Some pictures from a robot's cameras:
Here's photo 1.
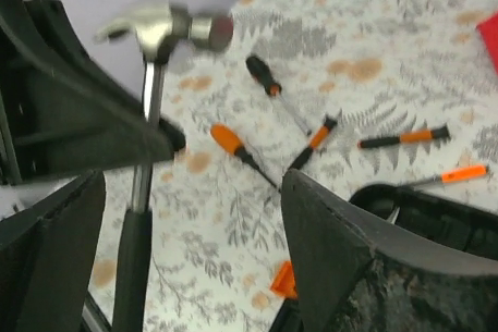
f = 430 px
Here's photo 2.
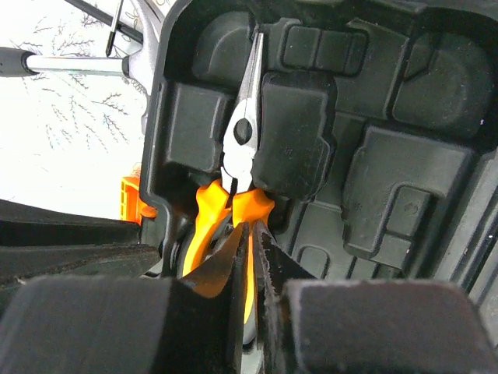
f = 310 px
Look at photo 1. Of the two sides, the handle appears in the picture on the left.
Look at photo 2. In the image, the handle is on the left.
